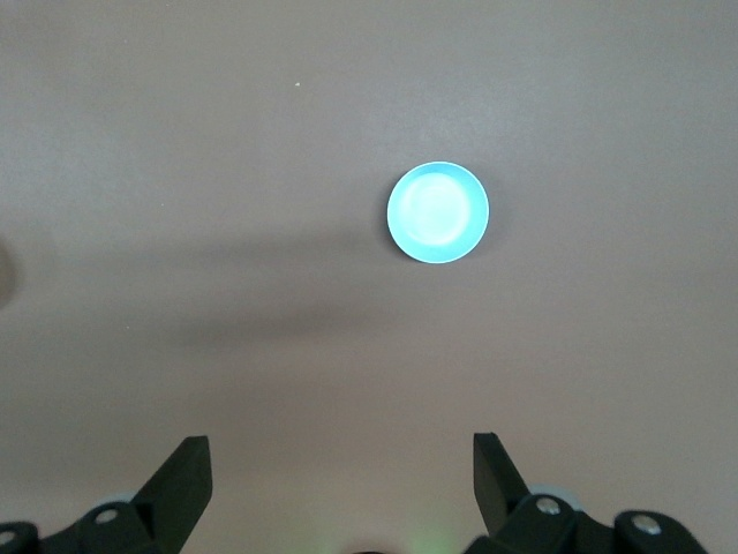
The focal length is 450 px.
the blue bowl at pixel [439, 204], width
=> 123 millimetres
